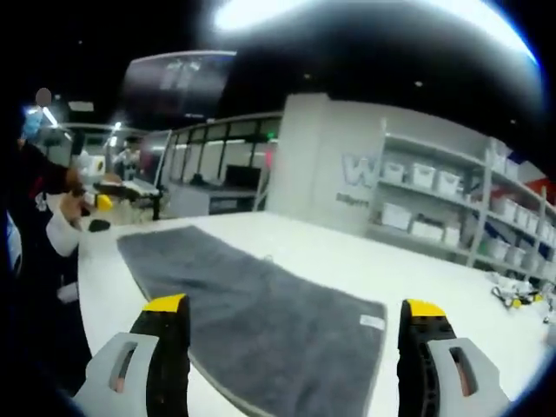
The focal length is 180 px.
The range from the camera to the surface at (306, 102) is 286.4 centimetres.
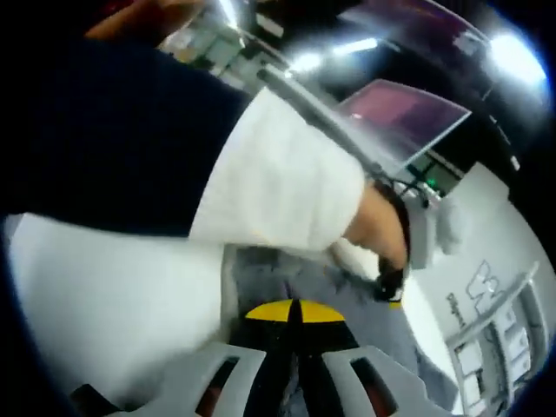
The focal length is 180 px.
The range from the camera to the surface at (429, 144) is 22.8 centimetres.
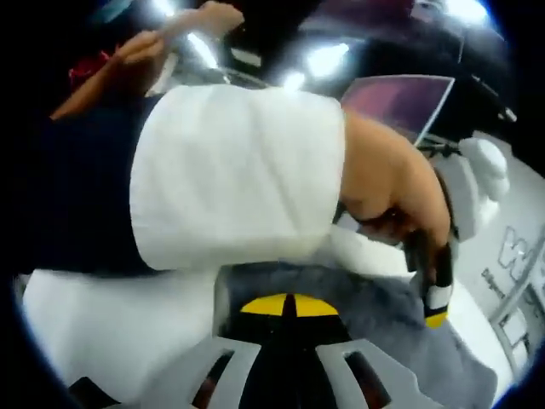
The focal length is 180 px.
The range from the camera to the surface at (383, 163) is 10.3 centimetres.
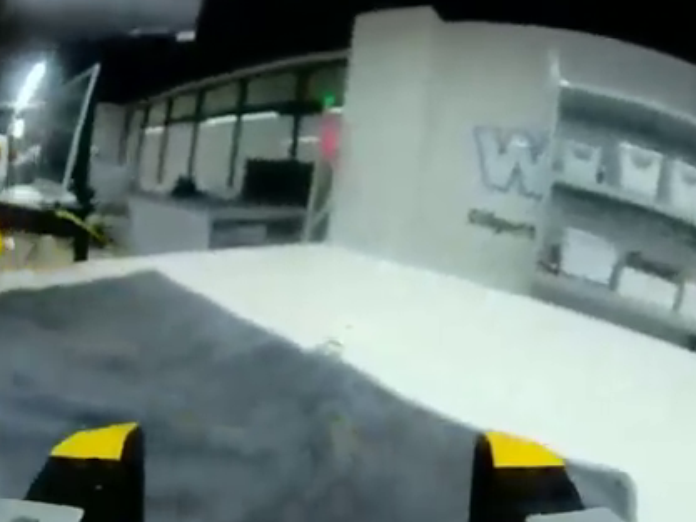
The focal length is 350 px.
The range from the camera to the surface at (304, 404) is 28.3 centimetres.
